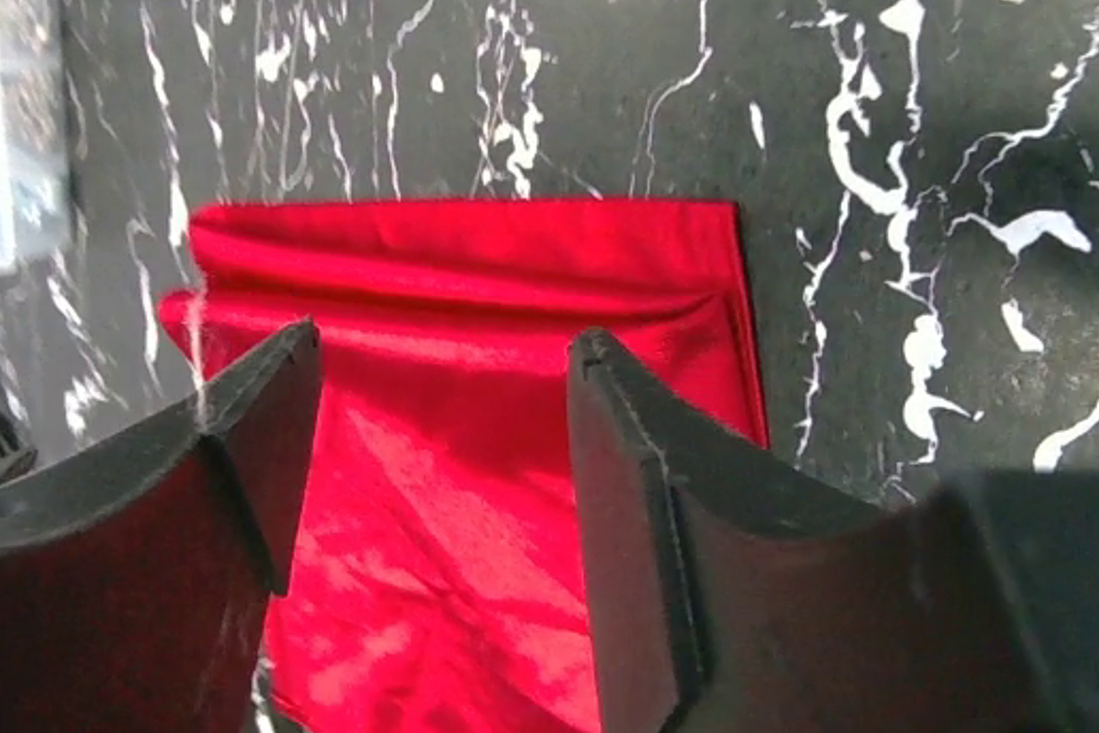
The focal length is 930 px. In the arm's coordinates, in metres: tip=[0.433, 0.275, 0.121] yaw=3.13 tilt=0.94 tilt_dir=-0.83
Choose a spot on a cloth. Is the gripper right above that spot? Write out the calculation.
Cloth: at (429, 623)
Spot straight below the gripper: (734, 234)
Offset right in the image ~ -0.112 m
Offset up in the image ~ -0.163 m
Image right, in the arm's axes = (cos(yaw), sin(yaw)) = (cos(3.13), sin(3.13)) = (-1.000, 0.012)
Image up, in the arm's axes = (-sin(yaw), cos(yaw)) = (-0.012, -1.000)
Move = offset right * image right + offset up * image up = -0.112 * (-1.000, 0.012) + (-0.163) * (-0.012, -1.000) = (0.114, 0.162) m
Goal = tip + move = (0.433, 0.275) + (0.114, 0.162) = (0.547, 0.437) m
Length of the move = sqrt(0.114**2 + 0.162**2) = 0.198 m
Lined up (within 0.02 m)? 0.198 >= 0.02, so no
